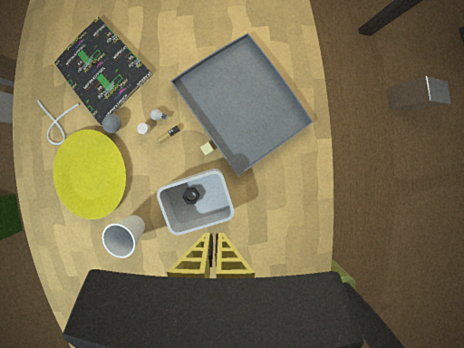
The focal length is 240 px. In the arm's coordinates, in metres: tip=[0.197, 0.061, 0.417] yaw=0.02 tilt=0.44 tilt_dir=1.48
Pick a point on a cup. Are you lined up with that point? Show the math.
Cup: pixel (121, 237)
Where the gripper would land: (216, 180)
Gap right in the picture: about -0.208 m
Gap up in the picture: about -0.119 m
Picture right, in the arm's axes = (cos(yaw), sin(yaw)) = (cos(0.02), sin(0.02)) = (1.000, 0.020)
Picture up, in the arm's axes = (-sin(yaw), cos(yaw)) = (-0.020, 1.000)
Move = gap right * picture right + gap up * picture up = -0.208 * (1.000, 0.020) + (-0.119) * (-0.020, 1.000) = (-0.206, -0.123) m
Goal = tip + move = (0.197, 0.061) + (-0.206, -0.123) = (-0.009, -0.062) m
Length of the move = sqrt((-0.206)^2 + (-0.123)^2) = 0.240 m
Lined up (within 0.02 m)? 0.240 >= 0.02, so no
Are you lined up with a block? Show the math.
Block: pixel (207, 149)
Where the gripper would land: (216, 180)
Gap right in the picture: about -0.017 m
Gap up in the picture: about 0.065 m
Picture right, in the arm's axes = (cos(yaw), sin(yaw)) = (cos(0.02), sin(0.02)) = (1.000, 0.020)
Picture up, in the arm's axes = (-sin(yaw), cos(yaw)) = (-0.020, 1.000)
Move = gap right * picture right + gap up * picture up = -0.017 * (1.000, 0.020) + 0.065 * (-0.020, 1.000) = (-0.018, 0.065) m
Goal = tip + move = (0.197, 0.061) + (-0.018, 0.065) = (0.179, 0.126) m
Length of the move = sqrt((-0.018)^2 + 0.065^2) = 0.067 m
Lined up (within 0.02 m)? 0.067 >= 0.02, so no
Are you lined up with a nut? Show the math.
Nut: pixel (190, 190)
Where the gripper would land: (216, 180)
Gap right in the picture: about -0.052 m
Gap up in the picture: about -0.019 m
Picture right, in the arm's axes = (cos(yaw), sin(yaw)) = (cos(0.02), sin(0.02)) = (1.000, 0.020)
Picture up, in the arm's axes = (-sin(yaw), cos(yaw)) = (-0.020, 1.000)
Move = gap right * picture right + gap up * picture up = -0.052 * (1.000, 0.020) + (-0.019) * (-0.020, 1.000) = (-0.052, -0.020) m
Goal = tip + move = (0.197, 0.061) + (-0.052, -0.020) = (0.145, 0.041) m
Length of the move = sqrt((-0.052)^2 + (-0.020)^2) = 0.056 m
Lined up (within 0.02 m)? 0.056 >= 0.02, so no
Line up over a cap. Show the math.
Cap: pixel (143, 129)
Where the gripper would land: (216, 180)
Gap right in the picture: about -0.150 m
Gap up in the picture: about 0.111 m
Picture right, in the arm's axes = (cos(yaw), sin(yaw)) = (cos(0.02), sin(0.02)) = (1.000, 0.020)
Picture up, in the arm's axes = (-sin(yaw), cos(yaw)) = (-0.020, 1.000)
Move = gap right * picture right + gap up * picture up = -0.150 * (1.000, 0.020) + 0.111 * (-0.020, 1.000) = (-0.152, 0.108) m
Goal = tip + move = (0.197, 0.061) + (-0.152, 0.108) = (0.045, 0.169) m
Length of the move = sqrt((-0.152)^2 + 0.108^2) = 0.186 m
Already lined up (within 0.02 m)? 0.186 >= 0.02, so no
